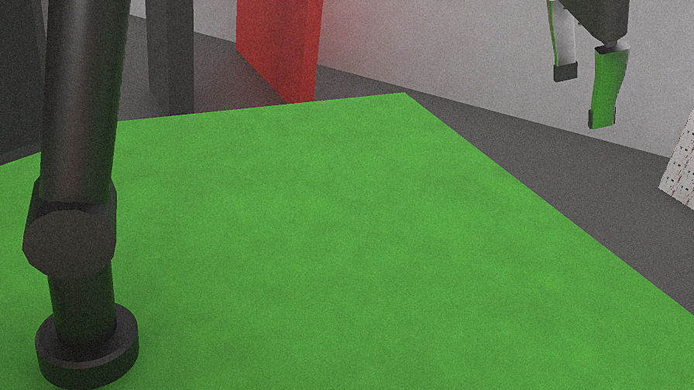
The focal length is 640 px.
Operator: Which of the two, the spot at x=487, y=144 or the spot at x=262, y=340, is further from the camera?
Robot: The spot at x=487, y=144.
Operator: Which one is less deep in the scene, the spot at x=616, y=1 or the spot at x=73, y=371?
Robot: The spot at x=616, y=1.
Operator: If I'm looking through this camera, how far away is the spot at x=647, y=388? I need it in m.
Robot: 0.654m.
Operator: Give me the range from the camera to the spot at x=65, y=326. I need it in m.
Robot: 0.550m.
